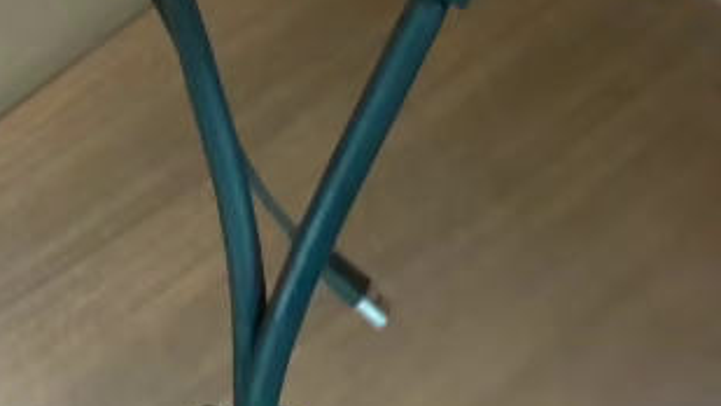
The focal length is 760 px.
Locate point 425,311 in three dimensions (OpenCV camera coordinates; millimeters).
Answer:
(34, 60, 433)

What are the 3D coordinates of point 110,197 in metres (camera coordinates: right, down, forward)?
(-0.159, -0.004, 0.466)

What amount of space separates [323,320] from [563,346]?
12.8cm

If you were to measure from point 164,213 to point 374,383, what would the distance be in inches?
6.39

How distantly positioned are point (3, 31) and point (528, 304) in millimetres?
360

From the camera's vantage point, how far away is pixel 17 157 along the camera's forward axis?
479 mm

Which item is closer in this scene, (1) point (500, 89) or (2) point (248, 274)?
(2) point (248, 274)

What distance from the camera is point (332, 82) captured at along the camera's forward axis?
19.16 inches

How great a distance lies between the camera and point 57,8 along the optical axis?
1.553ft

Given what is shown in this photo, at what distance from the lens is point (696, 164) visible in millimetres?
455

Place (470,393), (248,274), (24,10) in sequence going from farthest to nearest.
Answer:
(24,10), (470,393), (248,274)

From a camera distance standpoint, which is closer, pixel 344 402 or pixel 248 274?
pixel 248 274

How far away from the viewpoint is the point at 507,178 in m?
0.46

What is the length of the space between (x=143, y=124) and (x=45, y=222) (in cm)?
8.9

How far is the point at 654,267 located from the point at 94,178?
0.33 meters

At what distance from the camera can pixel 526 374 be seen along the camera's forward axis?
419 millimetres

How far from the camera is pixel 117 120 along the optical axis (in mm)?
485

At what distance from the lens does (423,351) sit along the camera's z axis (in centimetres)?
42.5

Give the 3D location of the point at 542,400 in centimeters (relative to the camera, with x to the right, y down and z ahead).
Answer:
(9.2, 10.2, 41.5)

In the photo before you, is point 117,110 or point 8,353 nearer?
point 8,353

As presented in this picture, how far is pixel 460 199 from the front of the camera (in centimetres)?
45.4

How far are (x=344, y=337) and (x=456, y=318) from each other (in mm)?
62

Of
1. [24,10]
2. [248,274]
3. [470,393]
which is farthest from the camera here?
[24,10]
